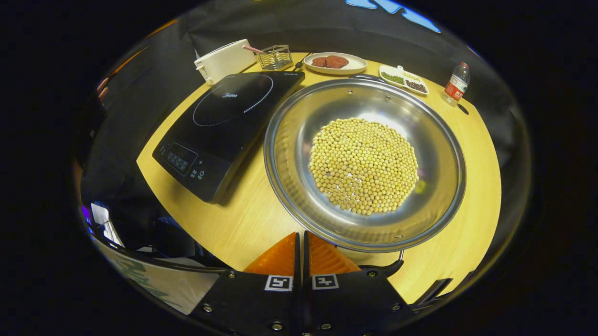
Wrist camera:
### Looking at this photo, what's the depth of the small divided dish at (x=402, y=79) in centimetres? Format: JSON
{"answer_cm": 31}

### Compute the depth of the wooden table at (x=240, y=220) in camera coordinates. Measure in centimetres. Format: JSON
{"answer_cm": 20}

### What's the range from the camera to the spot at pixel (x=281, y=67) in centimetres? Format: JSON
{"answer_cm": 39}

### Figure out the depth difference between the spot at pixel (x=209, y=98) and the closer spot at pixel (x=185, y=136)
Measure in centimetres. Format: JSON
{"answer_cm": 6}

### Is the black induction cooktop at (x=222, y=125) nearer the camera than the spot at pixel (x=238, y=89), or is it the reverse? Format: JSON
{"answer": "black induction cooktop at (x=222, y=125)"}

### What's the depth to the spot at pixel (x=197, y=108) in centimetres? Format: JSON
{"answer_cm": 28}

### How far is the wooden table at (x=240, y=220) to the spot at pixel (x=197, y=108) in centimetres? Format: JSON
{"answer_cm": 31}

